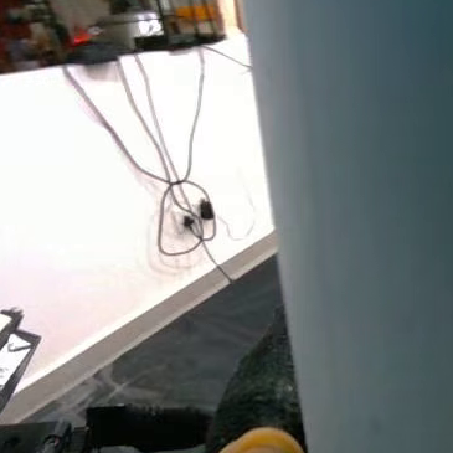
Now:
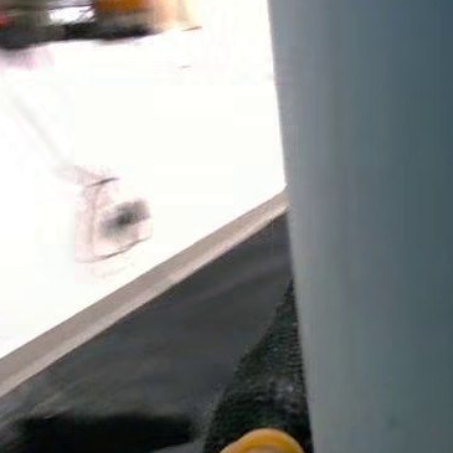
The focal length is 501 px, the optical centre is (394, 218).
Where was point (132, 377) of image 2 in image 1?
[187, 373]
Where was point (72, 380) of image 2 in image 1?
[134, 373]
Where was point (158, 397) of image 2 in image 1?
[209, 393]
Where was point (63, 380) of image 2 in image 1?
[127, 373]
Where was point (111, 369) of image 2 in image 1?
[168, 364]
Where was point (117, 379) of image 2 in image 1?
[173, 373]
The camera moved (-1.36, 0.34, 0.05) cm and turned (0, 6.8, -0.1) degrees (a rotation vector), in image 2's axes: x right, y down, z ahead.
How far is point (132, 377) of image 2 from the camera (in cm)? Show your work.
In image 1: (187, 373)
Lens distortion: small
With the camera's turn undone = (187, 373) rotated by (0, -6.8, 0.1) degrees = (113, 382)
Shift in x = 113 − 132 = -19 px
Pixels from centre = 113 − 394 = -281 px
Depth = (focal length × move right − pixels from centre × move ahead) / shift = (501 × (-1.36) − (-281) × 0.05) / (-19) = (-681.36 − (-14.05)) / (-19) = -667.31 / (-19) = 35.1 cm
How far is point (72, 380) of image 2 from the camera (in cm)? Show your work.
In image 1: (134, 373)
Lens distortion: small
With the camera's turn undone = (134, 373) rotated by (0, -6.8, 0.1) degrees = (53, 384)
Shift in x = 53 − 72 = -19 px
Pixels from centre = 53 − 394 = -341 px
Depth = (focal length × move right − pixels from centre × move ahead) / shift = (501 × (-1.36) − (-341) × 0.05) / (-19) = (-681.36 − (-17.05)) / (-19) = -664.31 / (-19) = 35.0 cm
